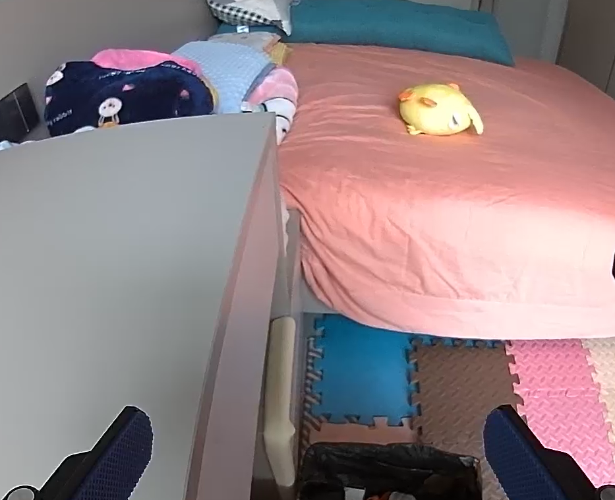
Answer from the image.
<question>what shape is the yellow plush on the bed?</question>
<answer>It's a rounded, roughly oval shape with small bits sticking out.</answer>
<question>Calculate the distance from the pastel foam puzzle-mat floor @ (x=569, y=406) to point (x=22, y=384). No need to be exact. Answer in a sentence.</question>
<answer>A straight line from the pastel foam puzzle-mat floor @ (x=569, y=406) to point (x=22, y=384) would be 46 inches long.</answer>
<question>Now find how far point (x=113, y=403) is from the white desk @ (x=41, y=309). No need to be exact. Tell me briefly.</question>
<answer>The white desk @ (x=41, y=309) and point (x=113, y=403) are 4 inches apart.</answer>
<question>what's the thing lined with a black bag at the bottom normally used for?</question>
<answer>Holding trash</answer>
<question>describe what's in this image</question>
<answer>A bedroom with a pink-covered bed holding a yellow plush toy, a pale grey surface with folded fabrics behind it, colourful foam floor mats and a black-lined bin, with two gripper fingers at the bottom.</answer>
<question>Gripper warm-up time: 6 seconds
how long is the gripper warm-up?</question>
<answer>6 seconds</answer>
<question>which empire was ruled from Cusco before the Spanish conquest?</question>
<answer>The Inca Empire was ruled from Cusco.</answer>
